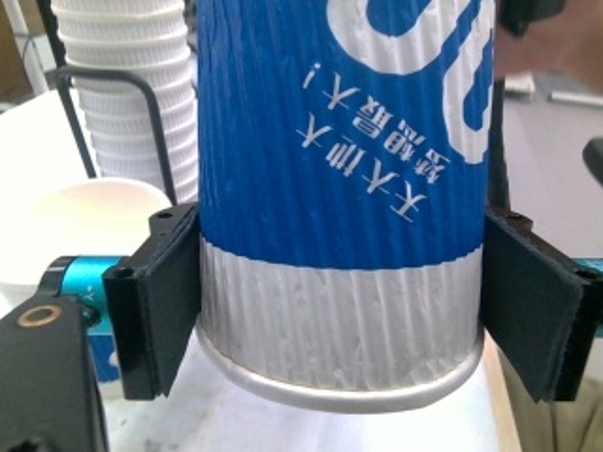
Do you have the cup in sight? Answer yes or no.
yes
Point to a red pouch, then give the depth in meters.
There isn't a red pouch in this view.
